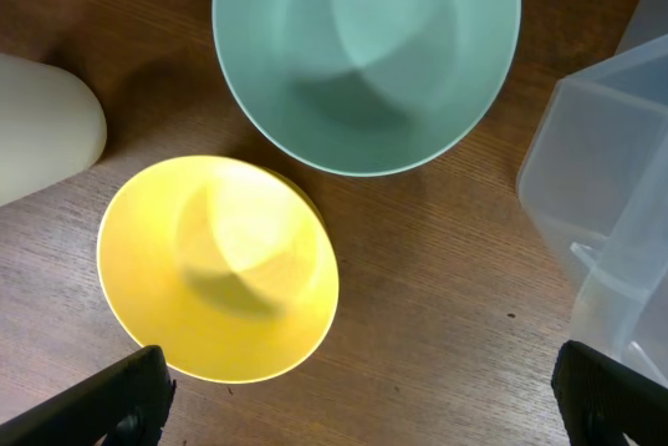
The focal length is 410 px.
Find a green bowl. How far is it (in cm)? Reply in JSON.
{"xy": [367, 76], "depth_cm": 20.6}
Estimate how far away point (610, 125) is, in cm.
20.0
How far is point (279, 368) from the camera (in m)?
0.209
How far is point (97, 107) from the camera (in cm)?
21.3
